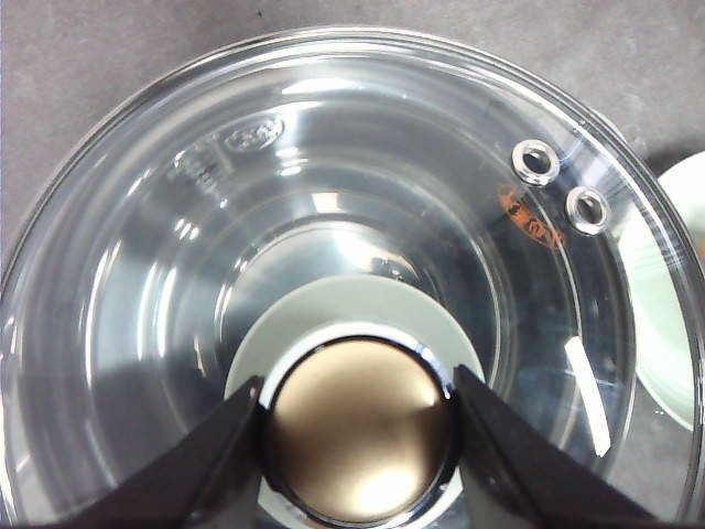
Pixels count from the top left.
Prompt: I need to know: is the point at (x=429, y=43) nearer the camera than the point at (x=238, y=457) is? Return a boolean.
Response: false

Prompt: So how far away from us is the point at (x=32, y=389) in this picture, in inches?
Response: The distance from the camera to the point at (x=32, y=389) is 6.7 inches.

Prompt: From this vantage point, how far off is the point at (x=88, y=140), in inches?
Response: From where the picture was taken, the point at (x=88, y=140) is about 6.4 inches away.

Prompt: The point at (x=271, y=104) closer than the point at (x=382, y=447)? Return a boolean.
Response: false

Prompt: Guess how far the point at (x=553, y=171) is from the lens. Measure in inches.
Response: Measured from the camera, the point at (x=553, y=171) is 7.3 inches away.

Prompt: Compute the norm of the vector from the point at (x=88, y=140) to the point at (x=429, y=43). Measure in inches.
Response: The real-world distance between the point at (x=88, y=140) and the point at (x=429, y=43) is approximately 4.6 inches.

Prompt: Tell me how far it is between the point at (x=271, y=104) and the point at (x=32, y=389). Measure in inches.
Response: The actual distance between the point at (x=271, y=104) and the point at (x=32, y=389) is close to 5.1 inches.

